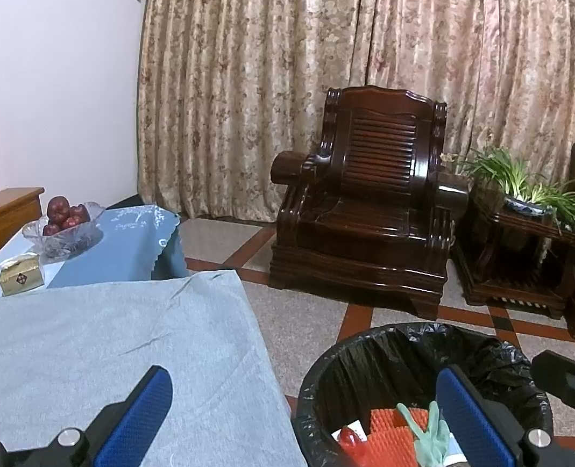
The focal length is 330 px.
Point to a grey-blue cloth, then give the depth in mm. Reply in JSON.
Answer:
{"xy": [61, 358], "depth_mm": 417}

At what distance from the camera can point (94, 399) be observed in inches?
13.94

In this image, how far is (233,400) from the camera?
373 millimetres

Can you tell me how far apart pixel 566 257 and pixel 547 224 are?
0.935ft

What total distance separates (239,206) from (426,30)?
5.898ft

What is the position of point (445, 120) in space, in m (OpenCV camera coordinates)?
(0.855, -0.659, 1.620)

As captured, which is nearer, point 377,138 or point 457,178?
point 457,178

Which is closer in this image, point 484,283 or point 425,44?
point 484,283

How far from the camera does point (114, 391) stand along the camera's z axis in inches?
14.63

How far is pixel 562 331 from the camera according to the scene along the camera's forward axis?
121.1 centimetres

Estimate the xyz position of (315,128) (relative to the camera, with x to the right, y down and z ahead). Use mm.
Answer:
(173, -687, 2067)

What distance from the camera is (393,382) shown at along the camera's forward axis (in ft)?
1.526

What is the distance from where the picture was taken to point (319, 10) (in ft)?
5.840

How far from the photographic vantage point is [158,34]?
2154 millimetres

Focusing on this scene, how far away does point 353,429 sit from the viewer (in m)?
0.391

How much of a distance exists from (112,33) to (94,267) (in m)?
2.185

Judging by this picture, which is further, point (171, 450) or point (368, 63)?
point (368, 63)

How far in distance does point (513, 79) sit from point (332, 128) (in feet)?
3.951
